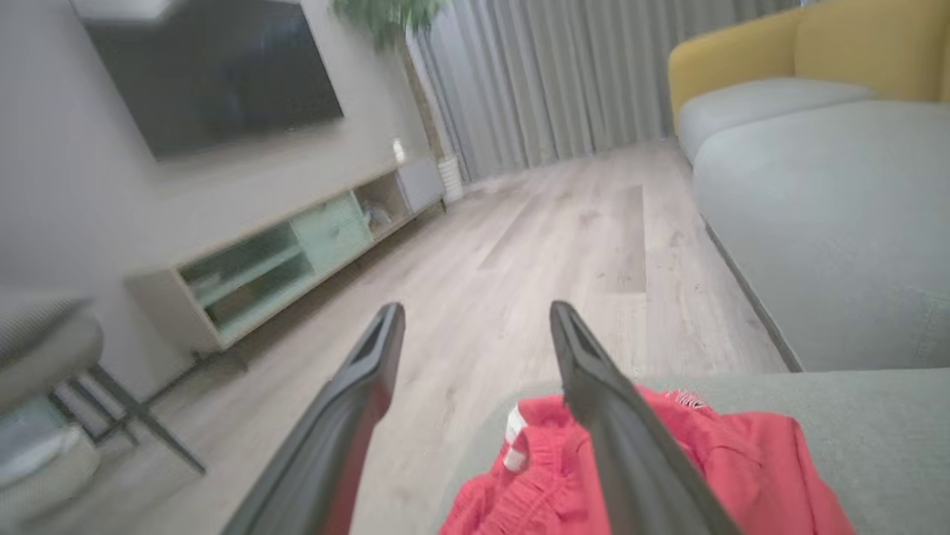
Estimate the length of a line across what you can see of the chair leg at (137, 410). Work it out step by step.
Real size ~ 39.9 cm
Edge pixels: (90, 368), (206, 471)
Apparent size = sqrt((206 - 90)**2 + (471 - 368)**2) = 155 px
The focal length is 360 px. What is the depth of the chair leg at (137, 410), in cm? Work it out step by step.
Depth = focal length * real size / apparent size = 360 * 39.9 / 155 = 92.7 cm
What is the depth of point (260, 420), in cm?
114.1
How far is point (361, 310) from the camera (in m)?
1.686
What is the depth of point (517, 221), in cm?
217.4
